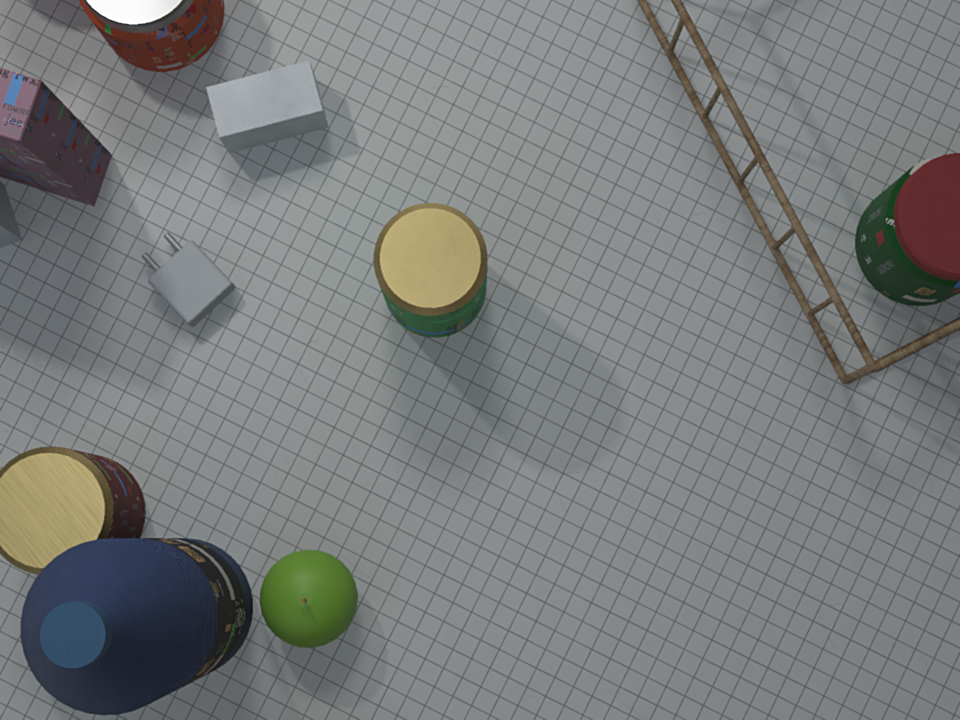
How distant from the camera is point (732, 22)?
1161 mm

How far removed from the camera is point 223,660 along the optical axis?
3.499ft

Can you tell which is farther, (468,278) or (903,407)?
(903,407)

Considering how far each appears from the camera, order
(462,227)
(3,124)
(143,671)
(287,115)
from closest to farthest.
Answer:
(143,671) < (3,124) < (462,227) < (287,115)

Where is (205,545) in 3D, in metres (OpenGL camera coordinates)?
(-0.168, -0.113, -1.086)

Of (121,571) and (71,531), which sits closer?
(121,571)

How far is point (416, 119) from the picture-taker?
3.785 feet

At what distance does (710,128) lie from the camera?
1.147 m

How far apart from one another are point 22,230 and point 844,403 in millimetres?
540

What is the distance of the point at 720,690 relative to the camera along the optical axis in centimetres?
111.8

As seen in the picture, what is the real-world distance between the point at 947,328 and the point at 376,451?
361 millimetres

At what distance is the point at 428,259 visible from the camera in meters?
1.021

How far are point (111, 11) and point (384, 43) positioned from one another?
0.186 m

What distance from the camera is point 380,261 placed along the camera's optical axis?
3.350 feet

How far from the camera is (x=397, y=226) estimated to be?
102.3 cm

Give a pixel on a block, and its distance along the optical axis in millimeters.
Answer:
[267,107], 1107 millimeters

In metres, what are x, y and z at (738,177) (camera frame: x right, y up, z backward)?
(0.167, 0.118, -1.144)

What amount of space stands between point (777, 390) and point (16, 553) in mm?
480
